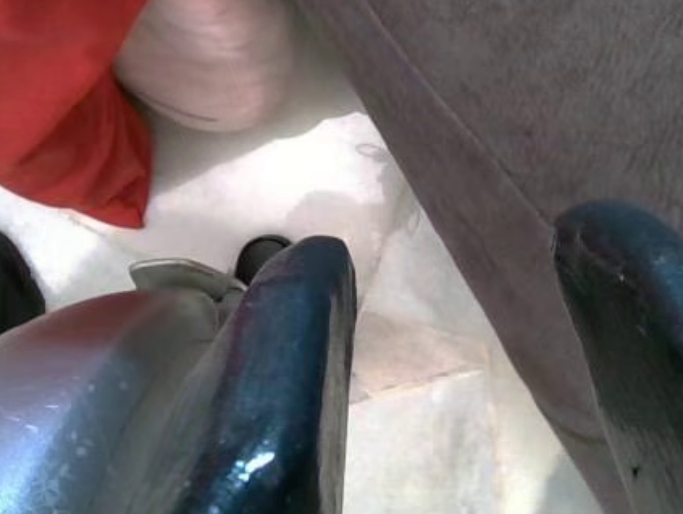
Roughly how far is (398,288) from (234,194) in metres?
0.18

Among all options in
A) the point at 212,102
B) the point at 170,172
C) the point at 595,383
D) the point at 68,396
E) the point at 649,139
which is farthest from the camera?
the point at 170,172

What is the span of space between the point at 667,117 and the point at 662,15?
2.9cm

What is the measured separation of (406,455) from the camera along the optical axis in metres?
0.66

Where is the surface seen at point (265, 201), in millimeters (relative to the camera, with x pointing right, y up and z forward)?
(-73, 54, 631)

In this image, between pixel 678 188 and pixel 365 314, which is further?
pixel 365 314

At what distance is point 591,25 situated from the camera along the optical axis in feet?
0.60

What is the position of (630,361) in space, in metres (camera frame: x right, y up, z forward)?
(0.034, -0.012, 0.075)

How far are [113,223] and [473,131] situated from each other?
49.2cm

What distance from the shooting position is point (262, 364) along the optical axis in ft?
0.21

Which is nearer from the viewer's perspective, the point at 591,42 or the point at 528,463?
the point at 591,42

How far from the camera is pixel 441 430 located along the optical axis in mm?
650

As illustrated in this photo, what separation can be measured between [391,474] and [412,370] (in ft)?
0.36

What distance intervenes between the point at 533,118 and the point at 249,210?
462 mm

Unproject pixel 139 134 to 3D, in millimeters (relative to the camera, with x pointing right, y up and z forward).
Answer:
(-171, 104, 556)

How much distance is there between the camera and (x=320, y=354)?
2.58 inches

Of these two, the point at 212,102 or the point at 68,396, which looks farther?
the point at 212,102

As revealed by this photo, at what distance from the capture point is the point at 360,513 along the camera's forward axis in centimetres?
67.1

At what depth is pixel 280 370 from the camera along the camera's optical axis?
0.06 m

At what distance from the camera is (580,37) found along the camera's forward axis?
18.4cm

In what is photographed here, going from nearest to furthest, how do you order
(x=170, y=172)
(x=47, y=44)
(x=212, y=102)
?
(x=47, y=44)
(x=212, y=102)
(x=170, y=172)

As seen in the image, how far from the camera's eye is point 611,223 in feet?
0.27
